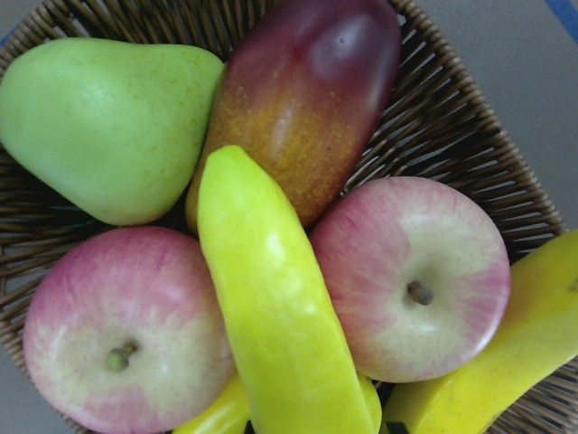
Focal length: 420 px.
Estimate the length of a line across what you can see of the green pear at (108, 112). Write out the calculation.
Real span ~ 6.6 cm
Opposite edges: (101, 219), (114, 41)
Apparent span = sqrt((114 - 101)**2 + (219 - 41)**2) = 178 px
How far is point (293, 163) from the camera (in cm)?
15.3
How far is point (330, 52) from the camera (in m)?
0.15
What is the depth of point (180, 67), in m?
0.16
